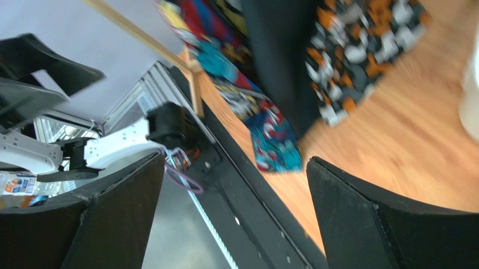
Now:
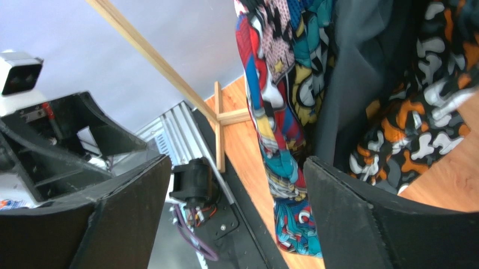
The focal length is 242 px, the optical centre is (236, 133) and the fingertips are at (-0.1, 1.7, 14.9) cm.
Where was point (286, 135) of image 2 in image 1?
[215, 37]
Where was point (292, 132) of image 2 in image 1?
[220, 32]
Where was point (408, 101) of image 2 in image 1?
out of view
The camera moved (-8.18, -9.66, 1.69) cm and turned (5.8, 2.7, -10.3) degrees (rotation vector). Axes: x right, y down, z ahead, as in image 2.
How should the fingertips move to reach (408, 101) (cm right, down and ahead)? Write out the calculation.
Match in image 1: out of view, so can't triangulate
Estimated depth ≈ 29.3 cm
Right of the camera ≈ 21.2 cm
Down from the camera ≈ -4.0 cm
Offset = (right, down, depth) - fingertips = (21.2, -4.0, 29.3) - (-0.1, 1.7, 14.9) = (21.3, -5.7, 14.4) cm
Between the fingers? no
